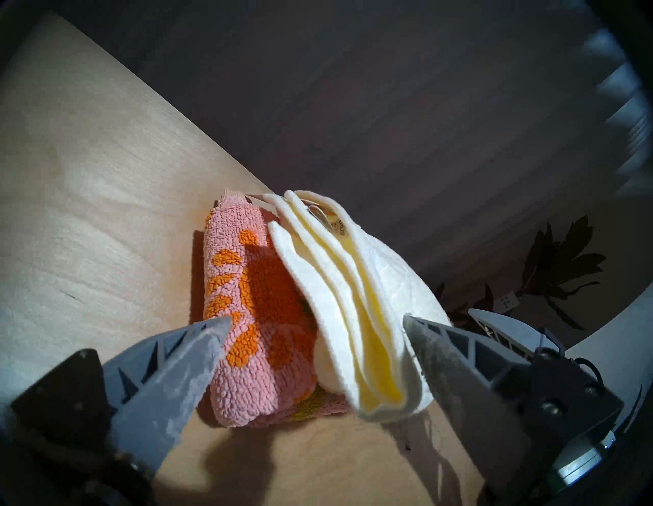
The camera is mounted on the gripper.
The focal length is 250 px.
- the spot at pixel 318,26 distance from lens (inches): 23
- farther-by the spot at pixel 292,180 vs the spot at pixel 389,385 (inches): 31
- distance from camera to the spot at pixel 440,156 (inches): 34
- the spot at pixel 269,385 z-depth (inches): 5
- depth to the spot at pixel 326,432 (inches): 7
